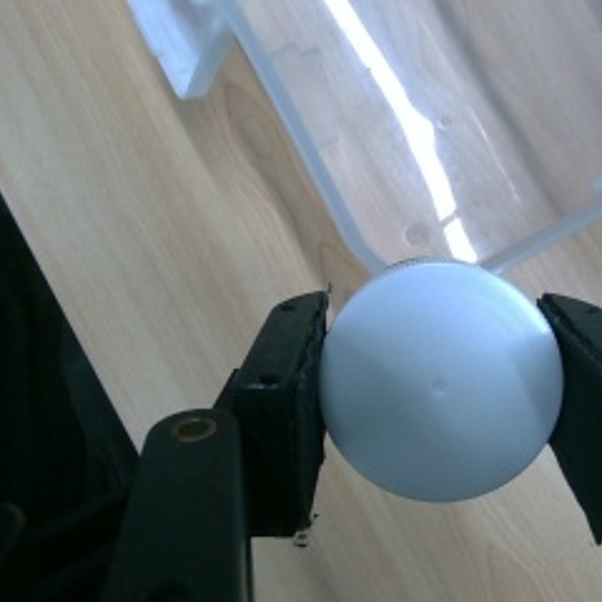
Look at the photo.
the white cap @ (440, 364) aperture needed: 3.7 cm.
